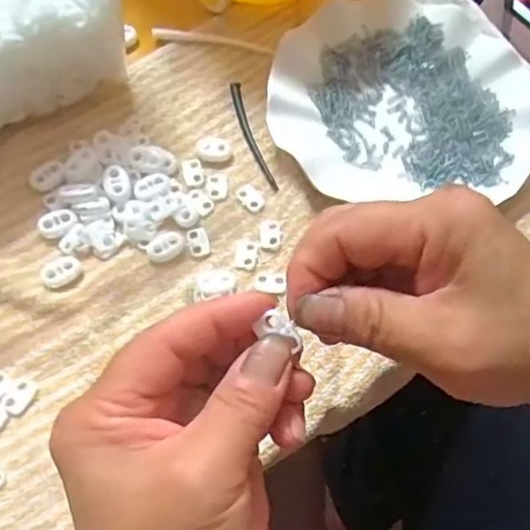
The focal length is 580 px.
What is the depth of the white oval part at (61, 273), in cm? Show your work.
Edges: (41, 283), (80, 262)
True size ≈ 2.6 cm
Size in the image = sqrt((80 - 41)^2 + (283 - 262)^2) = 44 px
Depth = focal length * true size / size in the image = 580 * 2.6 / 44 = 34.3 cm
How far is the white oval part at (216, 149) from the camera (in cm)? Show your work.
Edges: (195, 149), (231, 149)
True size ≈ 2.4 cm
Size in the image = 231 - 195 = 36 px
Depth = focal length * true size / size in the image = 580 * 2.4 / 36 = 38.7 cm
